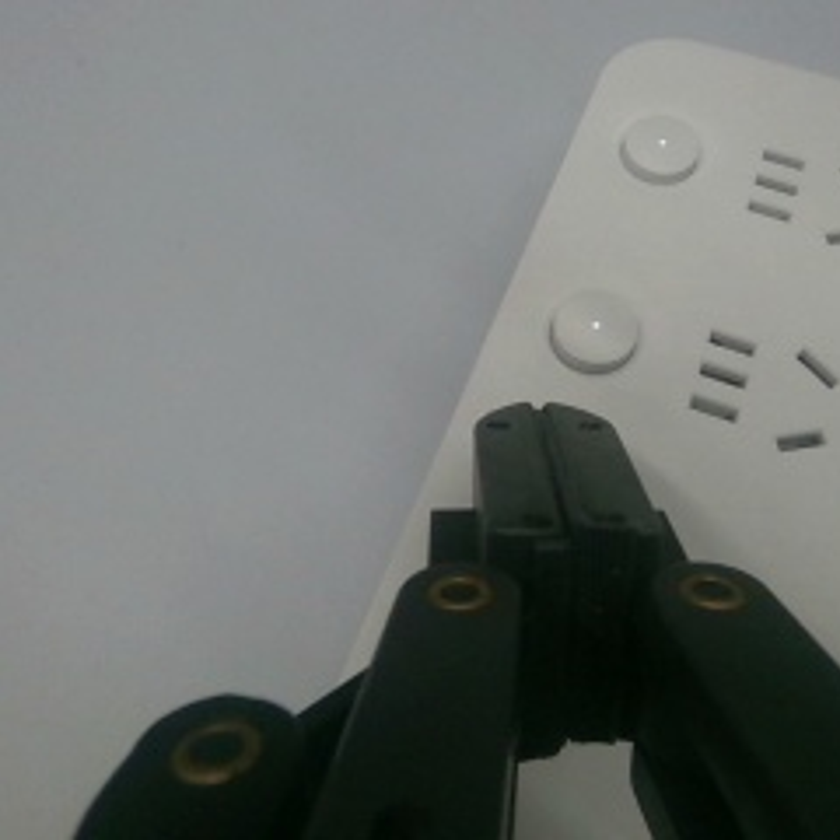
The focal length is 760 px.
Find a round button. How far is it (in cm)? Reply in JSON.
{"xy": [596, 323], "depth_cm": 12.7}
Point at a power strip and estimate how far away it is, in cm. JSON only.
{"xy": [708, 306], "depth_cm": 13.1}
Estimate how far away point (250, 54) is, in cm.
20.0
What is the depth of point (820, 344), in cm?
12.8
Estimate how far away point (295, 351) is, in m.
0.163
